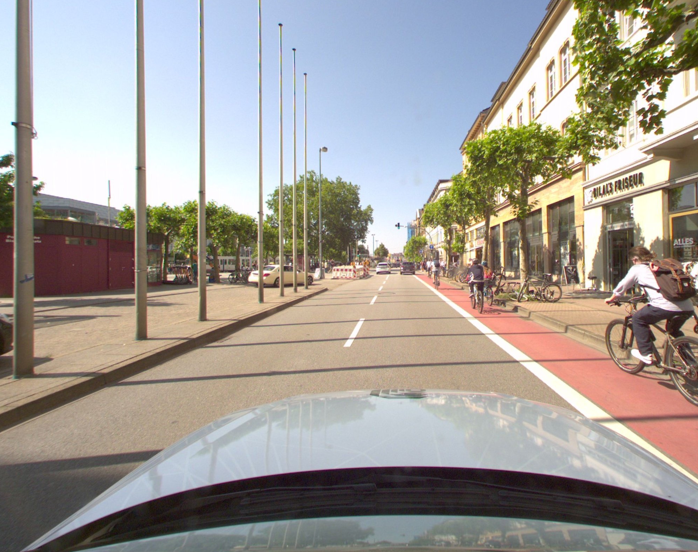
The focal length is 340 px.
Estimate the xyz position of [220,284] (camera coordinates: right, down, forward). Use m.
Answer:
(-8.68, 0.56, 24.98)

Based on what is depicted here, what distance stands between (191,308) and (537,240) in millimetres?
19898

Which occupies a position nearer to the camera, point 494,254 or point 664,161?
point 664,161

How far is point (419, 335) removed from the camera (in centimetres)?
690

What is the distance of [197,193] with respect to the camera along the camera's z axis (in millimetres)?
8873

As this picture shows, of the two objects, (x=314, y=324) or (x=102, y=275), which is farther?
(x=102, y=275)

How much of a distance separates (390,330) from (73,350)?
18.1 ft

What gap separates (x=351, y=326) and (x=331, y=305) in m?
4.28

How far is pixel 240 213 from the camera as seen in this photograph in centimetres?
3136

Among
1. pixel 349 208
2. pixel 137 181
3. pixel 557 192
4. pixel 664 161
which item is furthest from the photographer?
pixel 349 208

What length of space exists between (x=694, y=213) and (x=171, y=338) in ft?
51.6

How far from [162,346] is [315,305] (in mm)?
6563

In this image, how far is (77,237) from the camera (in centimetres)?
1783

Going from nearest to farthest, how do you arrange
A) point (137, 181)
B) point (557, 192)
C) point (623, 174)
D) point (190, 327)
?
point (137, 181) < point (190, 327) < point (623, 174) < point (557, 192)

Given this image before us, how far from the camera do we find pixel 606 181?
1331 centimetres

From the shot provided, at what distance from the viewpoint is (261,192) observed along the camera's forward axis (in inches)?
500

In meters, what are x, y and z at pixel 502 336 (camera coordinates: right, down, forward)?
(3.12, 1.20, 6.62)

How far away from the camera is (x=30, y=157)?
194 inches

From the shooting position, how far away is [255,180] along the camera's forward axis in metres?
12.8

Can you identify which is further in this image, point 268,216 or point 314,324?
point 268,216

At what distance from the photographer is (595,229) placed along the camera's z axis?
46.8 ft

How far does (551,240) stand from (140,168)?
20189 millimetres

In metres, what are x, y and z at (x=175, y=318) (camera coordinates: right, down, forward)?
(-4.57, 1.10, 9.93)
